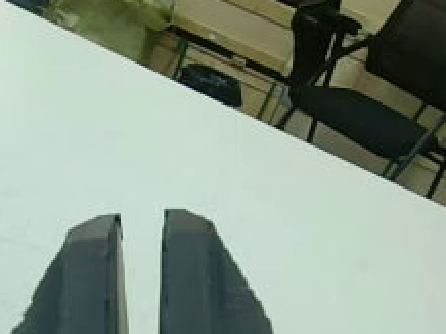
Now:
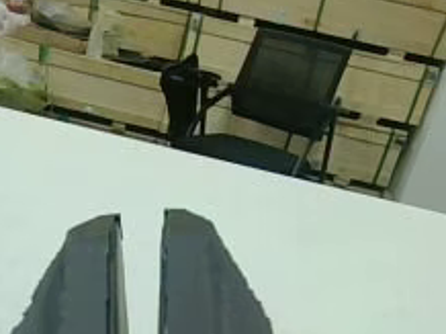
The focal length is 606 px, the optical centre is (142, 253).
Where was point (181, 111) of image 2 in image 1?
[308, 57]
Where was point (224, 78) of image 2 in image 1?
[364, 28]
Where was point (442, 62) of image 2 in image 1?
out of view
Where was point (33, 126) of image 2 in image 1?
[103, 61]
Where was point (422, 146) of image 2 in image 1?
out of view
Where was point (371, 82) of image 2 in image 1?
out of view
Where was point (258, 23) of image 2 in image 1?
out of view
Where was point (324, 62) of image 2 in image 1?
out of view
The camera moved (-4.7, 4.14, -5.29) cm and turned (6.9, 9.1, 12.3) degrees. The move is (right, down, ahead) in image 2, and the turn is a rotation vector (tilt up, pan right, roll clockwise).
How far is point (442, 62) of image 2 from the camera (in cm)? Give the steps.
Same point in image 1: out of view, so can't triangulate
Depth ≈ 249.7 cm
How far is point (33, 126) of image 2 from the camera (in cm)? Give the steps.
Same point in image 1: (103, 61)
Lens distortion: small
Corrected for the turn = (103, 61) rotated by (-6.9, -9.1, -12.3) degrees = (-25, 157)
Parallax in x = -25 − 33 = -58 px
Pixels from centre = -25 − 142 = -167 px
Depth = (focal length × move right − pixels from centre × move ahead) ÷ parallax = (606 × (-4.7) − (-167) × (-5.29)) ÷ (-58) = (-2848.2 − 883.43) ÷ (-58) = -3731.63 ÷ (-58) = 64.3 cm
